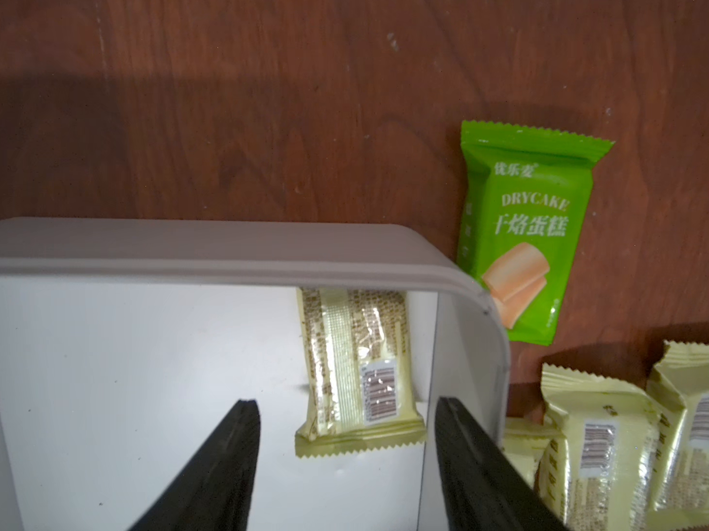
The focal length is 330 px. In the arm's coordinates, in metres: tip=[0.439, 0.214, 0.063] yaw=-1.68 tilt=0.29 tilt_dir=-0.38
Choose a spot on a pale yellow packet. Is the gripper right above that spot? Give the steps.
Pale yellow packet: at (354, 366)
Going straight down, the gripper lands at: (348, 358)
Gap right in the image ≈ 0.002 m
Gap up in the image ≈ -0.004 m
Image right, in the arm's axes = (cos(yaw), sin(yaw)) = (cos(-1.68), sin(-1.68)) = (-0.109, -0.994)
Image up, in the arm's axes = (-sin(yaw), cos(yaw)) = (0.994, -0.109)
Move = gap right * image right + gap up * image up = 0.002 * (-0.109, -0.994) + (-0.004) * (0.994, -0.109) = (-0.004, -0.002) m
New position = tip + move = (0.439, 0.214) + (-0.004, -0.002) = (0.435, 0.212) m
Distance to move = sqrt((-0.004)^2 + (-0.002)^2) = 0.004 m
Lined up (within 0.02 m)? 0.004 < 0.02, so yes
